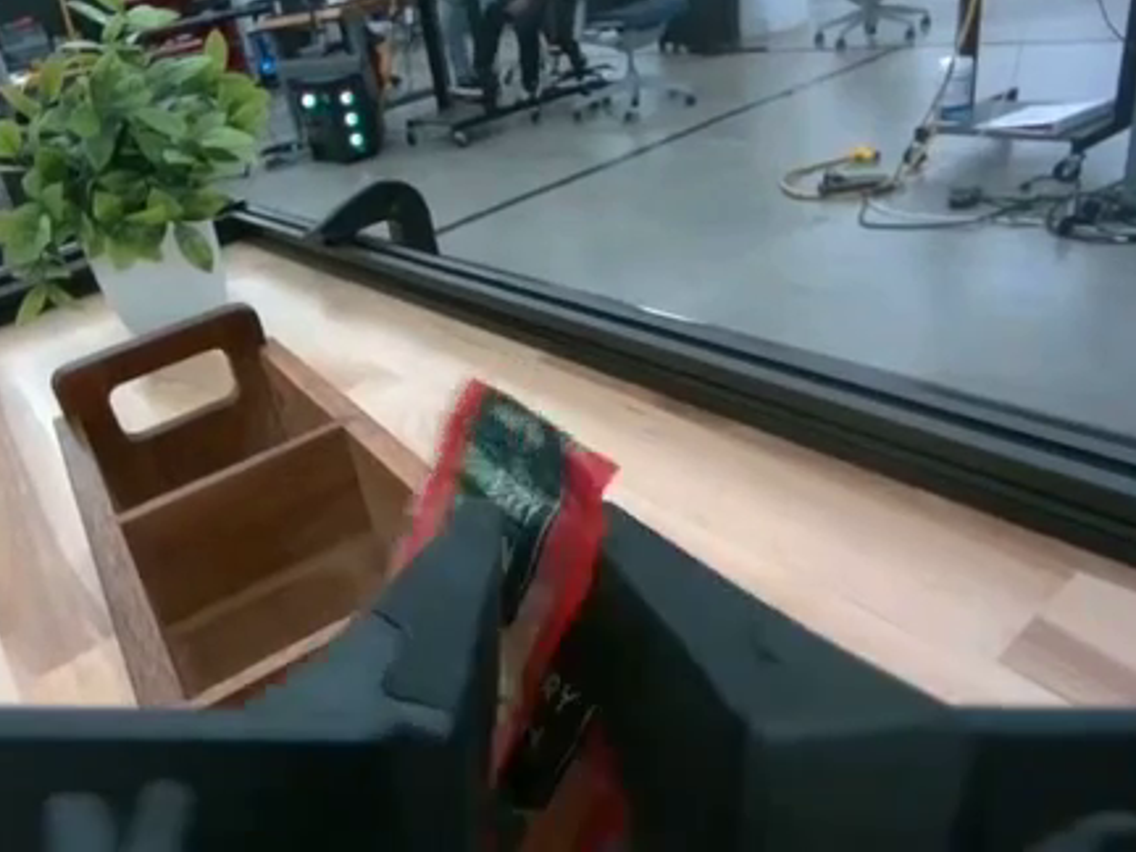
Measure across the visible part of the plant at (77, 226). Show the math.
True size ≈ 15.7 cm
Endpoints: (20, 319), (182, 58)
Size in the image = √((182 − 20)² + (319 − 58)²) = 307 px
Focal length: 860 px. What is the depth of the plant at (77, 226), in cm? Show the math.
Distance from the camera = focal length × true size ÷ size in the image = 860 × 15.7 ÷ 307 = 44.0 cm
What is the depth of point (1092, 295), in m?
2.014
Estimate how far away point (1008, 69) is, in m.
3.013
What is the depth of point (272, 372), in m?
0.290
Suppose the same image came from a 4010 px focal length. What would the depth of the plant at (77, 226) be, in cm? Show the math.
Distance from the camera = focal length × true size ÷ size in the image = 4010 × 15.7 ÷ 307 = 205.1 cm
